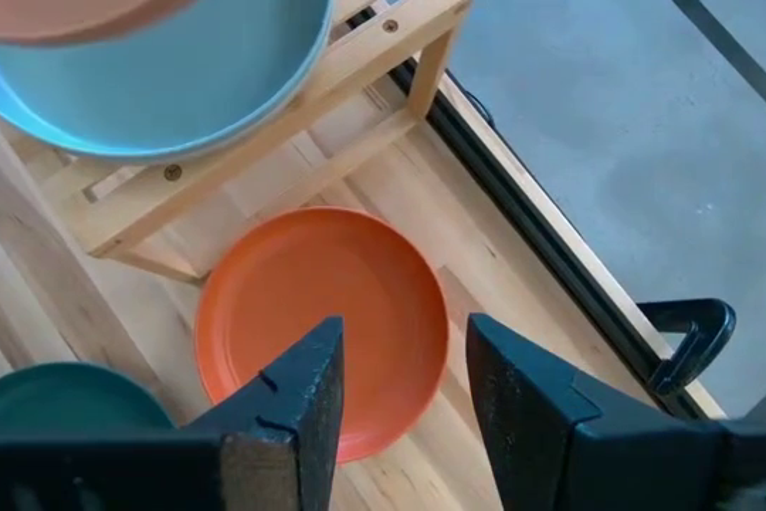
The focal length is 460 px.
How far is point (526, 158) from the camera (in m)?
1.33
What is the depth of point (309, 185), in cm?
40.4
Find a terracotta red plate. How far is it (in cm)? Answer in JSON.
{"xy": [322, 263], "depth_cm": 38.5}
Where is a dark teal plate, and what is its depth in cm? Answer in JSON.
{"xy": [61, 396], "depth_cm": 35.4}
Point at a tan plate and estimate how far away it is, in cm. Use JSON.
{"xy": [26, 22], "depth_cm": 14.9}
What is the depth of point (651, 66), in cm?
140.5
